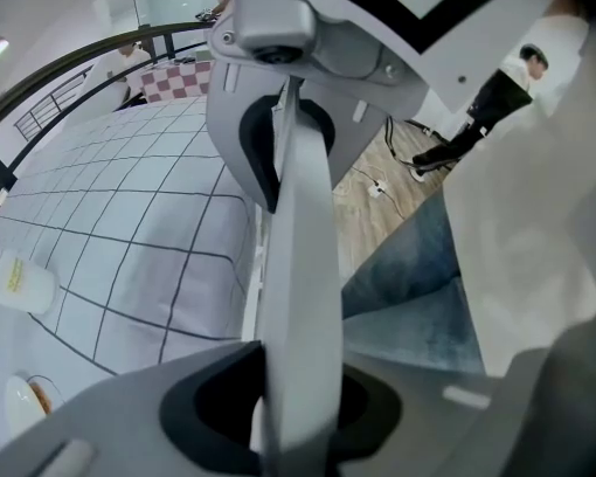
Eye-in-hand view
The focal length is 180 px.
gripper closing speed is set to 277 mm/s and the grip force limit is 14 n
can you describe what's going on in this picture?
a gripper is held beside a table with a white grid-patterned cloth, with someone in jeans close by and other people further back in the room.
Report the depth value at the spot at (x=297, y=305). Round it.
7 cm.
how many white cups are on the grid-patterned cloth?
just one
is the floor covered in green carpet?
no, it's wood-look flooring
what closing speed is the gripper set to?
it's set to 277 mm/s.
